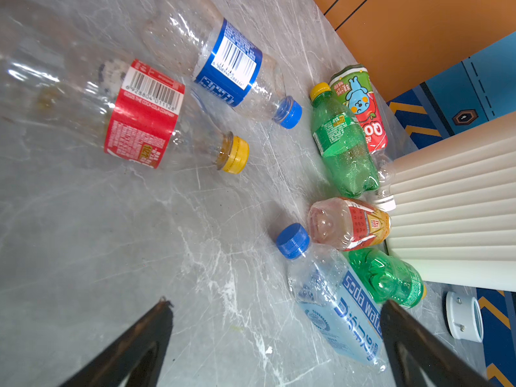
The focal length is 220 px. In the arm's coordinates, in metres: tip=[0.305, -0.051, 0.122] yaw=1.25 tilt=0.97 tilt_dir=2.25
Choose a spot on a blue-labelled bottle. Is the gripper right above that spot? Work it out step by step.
Blue-labelled bottle: at (197, 44)
Spot straight below the gripper: (191, 291)
Offset right in the picture ≈ -0.030 m, ignoring height (the point only appears right of the landing spot because of the viewpoint)
Offset up in the picture ≈ 0.173 m
Picture right, in the arm's axes = (cos(yaw), sin(yaw)) = (cos(1.25), sin(1.25)) = (0.315, 0.949)
Picture up, in the arm's axes = (-sin(yaw), cos(yaw)) = (-0.949, 0.315)
Move = offset right × picture right + offset up × picture up = -0.030 × (0.315, 0.949) + 0.173 × (-0.949, 0.315) = (-0.174, 0.026) m
Target = tip + move = (0.305, -0.051) + (-0.174, 0.026) = (0.131, -0.025) m
Length of the move = √((-0.174)² + 0.026²) = 0.176 m
Lined up (within 0.02 m)? 0.176 ≥ 0.02, so no
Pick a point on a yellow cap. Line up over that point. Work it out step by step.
Yellow cap: at (238, 156)
Spot straight below the gripper: (191, 291)
Offset right in the picture ≈ 0.013 m
Offset up in the picture ≈ 0.098 m
Picture right, in the arm's axes = (cos(yaw), sin(yaw)) = (cos(1.25), sin(1.25)) = (0.315, 0.949)
Picture up, in the arm's axes = (-sin(yaw), cos(yaw)) = (-0.949, 0.315)
Move = offset right × picture right + offset up × picture up = 0.013 × (0.315, 0.949) + 0.098 × (-0.949, 0.315) = (-0.089, 0.043) m
Target = tip + move = (0.305, -0.051) + (-0.089, 0.043) = (0.216, -0.008) m
Length of the move = √((-0.089)² + 0.043²) = 0.099 m
Lined up before the move (within 0.02 m)? 0.099 ≥ 0.02, so no
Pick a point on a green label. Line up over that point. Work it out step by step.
Green label: at (331, 131)
Spot straight below the gripper: (191, 291)
Offset right in the picture ≈ 0.146 m
Offset up in the picture ≈ 0.172 m
Picture right, in the arm's axes = (cos(yaw), sin(yaw)) = (cos(1.25), sin(1.25)) = (0.315, 0.949)
Picture up, in the arm's axes = (-sin(yaw), cos(yaw)) = (-0.949, 0.315)
Move = offset right × picture right + offset up × picture up = 0.146 × (0.315, 0.949) + 0.172 × (-0.949, 0.315) = (-0.117, 0.193) m
Target = tip + move = (0.305, -0.051) + (-0.117, 0.193) = (0.188, 0.142) m
Length of the move = √((-0.117)² + 0.193²) = 0.226 m
Lined up before the move (within 0.02 m)? 0.226 ≥ 0.02, so no
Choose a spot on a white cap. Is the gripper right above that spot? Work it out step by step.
White cap: at (386, 200)
Spot straight below the gripper: (191, 291)
Offset right in the picture ≈ 0.265 m
Offset up in the picture ≈ 0.102 m
Picture right, in the arm's axes = (cos(yaw), sin(yaw)) = (cos(1.25), sin(1.25)) = (0.315, 0.949)
Picture up, in the arm's axes = (-sin(yaw), cos(yaw)) = (-0.949, 0.315)
Move = offset right × picture right + offset up × picture up = 0.265 × (0.315, 0.949) + 0.102 × (-0.949, 0.315) = (-0.013, 0.284) m
Target = tip + move = (0.305, -0.051) + (-0.013, 0.284) = (0.292, 0.233) m
Length of the move = √((-0.013)² + 0.284²) = 0.284 m
Lined up (within 0.02 m)? 0.284 ≥ 0.02, so no
